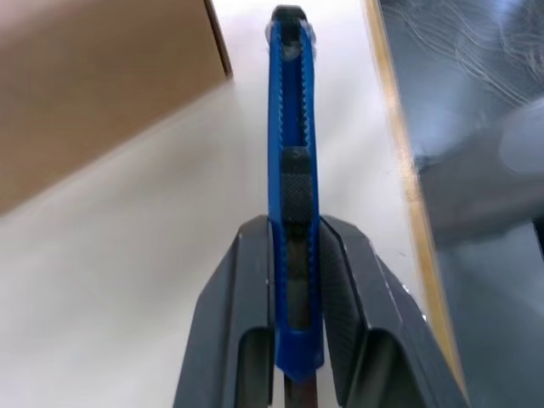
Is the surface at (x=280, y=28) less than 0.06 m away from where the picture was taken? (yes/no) no
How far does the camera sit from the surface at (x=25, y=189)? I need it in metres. It's about 0.133 m away.
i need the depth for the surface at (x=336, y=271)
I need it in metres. It's 0.072 m away.
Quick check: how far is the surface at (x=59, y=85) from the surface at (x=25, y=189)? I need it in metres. Close to 0.050 m.
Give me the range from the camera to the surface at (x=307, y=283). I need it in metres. Around 0.085 m.
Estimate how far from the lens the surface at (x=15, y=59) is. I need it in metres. 0.101 m from the camera.
